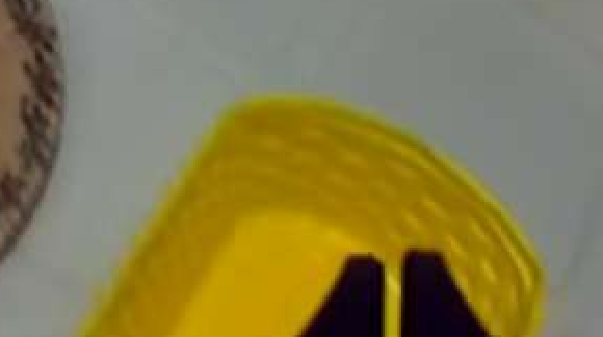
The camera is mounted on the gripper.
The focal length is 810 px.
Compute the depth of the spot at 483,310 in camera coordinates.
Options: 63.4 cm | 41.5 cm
41.5 cm
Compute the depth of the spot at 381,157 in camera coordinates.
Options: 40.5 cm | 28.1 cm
40.5 cm
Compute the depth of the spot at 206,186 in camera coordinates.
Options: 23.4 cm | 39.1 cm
39.1 cm
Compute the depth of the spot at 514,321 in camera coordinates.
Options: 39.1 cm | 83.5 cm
39.1 cm
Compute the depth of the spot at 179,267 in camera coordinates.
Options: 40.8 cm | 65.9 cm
40.8 cm
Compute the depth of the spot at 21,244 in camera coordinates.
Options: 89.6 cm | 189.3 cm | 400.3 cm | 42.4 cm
42.4 cm
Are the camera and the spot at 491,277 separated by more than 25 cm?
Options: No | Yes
Yes
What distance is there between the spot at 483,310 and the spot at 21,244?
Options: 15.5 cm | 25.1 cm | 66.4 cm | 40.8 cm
25.1 cm
